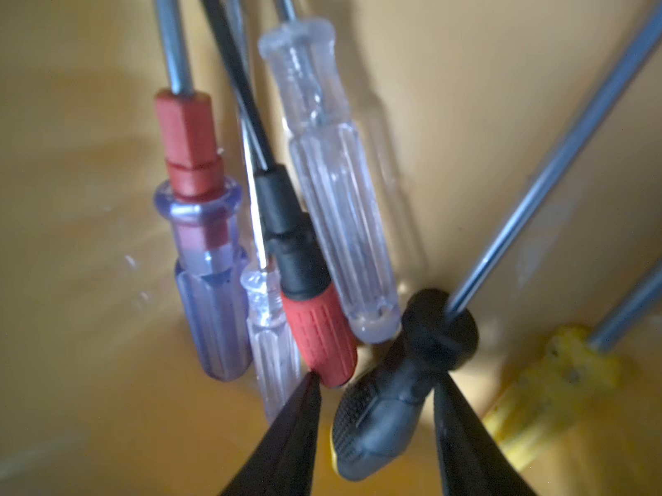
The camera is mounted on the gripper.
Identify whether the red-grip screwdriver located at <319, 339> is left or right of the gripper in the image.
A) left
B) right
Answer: A) left
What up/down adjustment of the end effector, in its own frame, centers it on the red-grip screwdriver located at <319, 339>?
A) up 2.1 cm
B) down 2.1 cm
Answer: A) up 2.1 cm
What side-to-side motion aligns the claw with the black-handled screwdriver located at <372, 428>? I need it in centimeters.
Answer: Right 0.1 cm.
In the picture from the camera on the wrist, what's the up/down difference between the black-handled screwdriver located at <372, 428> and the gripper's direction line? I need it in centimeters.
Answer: Down 0.5 cm.
